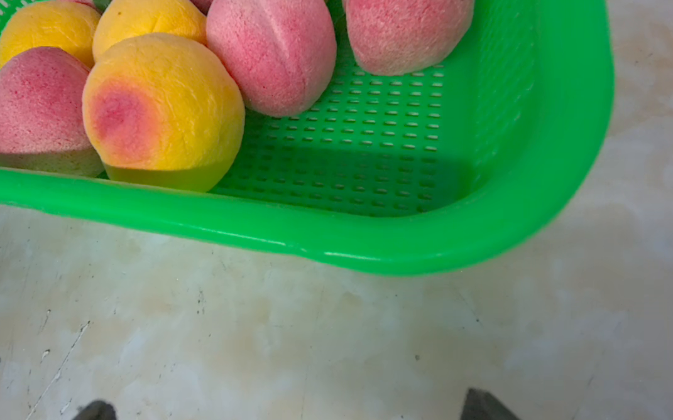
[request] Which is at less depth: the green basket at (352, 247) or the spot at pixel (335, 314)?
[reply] The green basket at (352, 247).
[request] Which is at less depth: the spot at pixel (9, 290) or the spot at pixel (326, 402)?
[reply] The spot at pixel (326, 402).
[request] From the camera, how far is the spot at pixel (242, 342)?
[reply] 22.2 cm.
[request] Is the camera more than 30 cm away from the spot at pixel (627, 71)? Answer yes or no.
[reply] No.
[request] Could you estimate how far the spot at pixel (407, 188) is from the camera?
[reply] 23.4 cm.
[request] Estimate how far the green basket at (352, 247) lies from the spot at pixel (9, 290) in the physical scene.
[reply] 26.0 cm.
